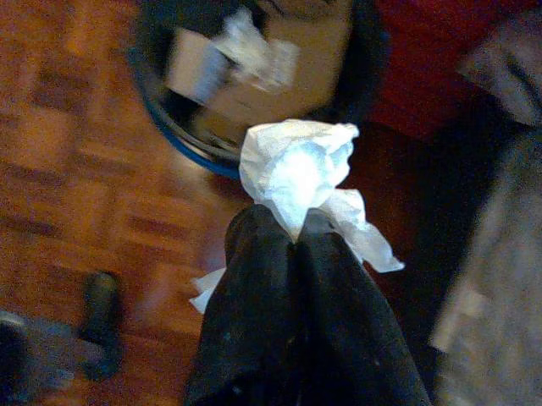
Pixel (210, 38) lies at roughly 20 inches from the camera.
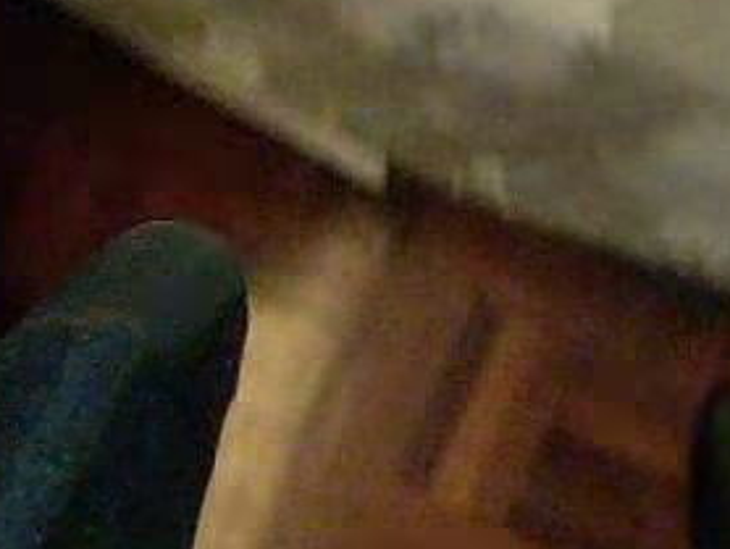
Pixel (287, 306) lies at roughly 27 inches from the camera.
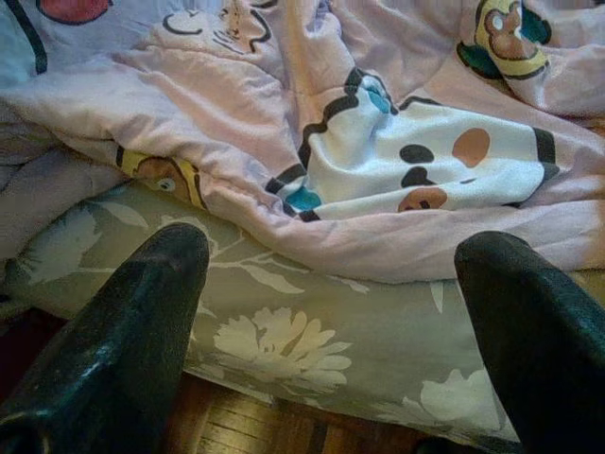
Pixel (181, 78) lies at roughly 12 inches from the camera.
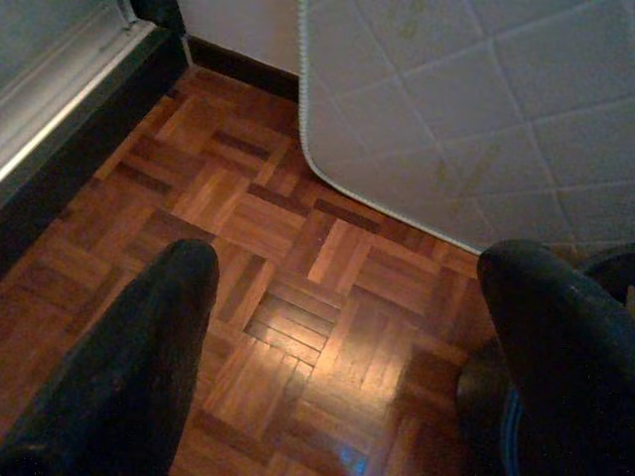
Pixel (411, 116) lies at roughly 20 inches from the camera.
